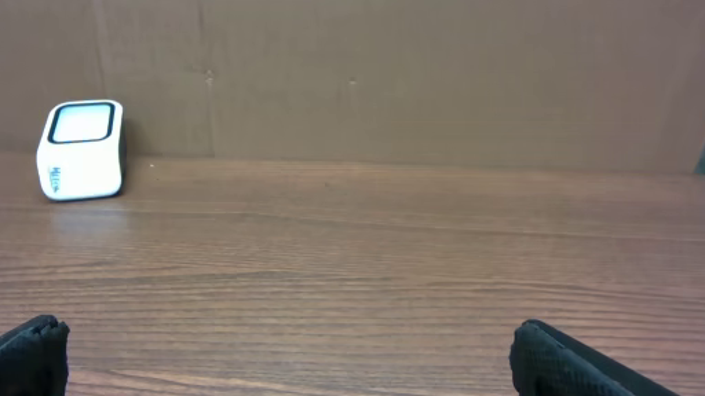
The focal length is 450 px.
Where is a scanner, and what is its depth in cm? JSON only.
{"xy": [84, 150], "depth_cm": 50.9}
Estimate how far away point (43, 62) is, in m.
0.612
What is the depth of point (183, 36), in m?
0.577
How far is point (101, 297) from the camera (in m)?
0.377
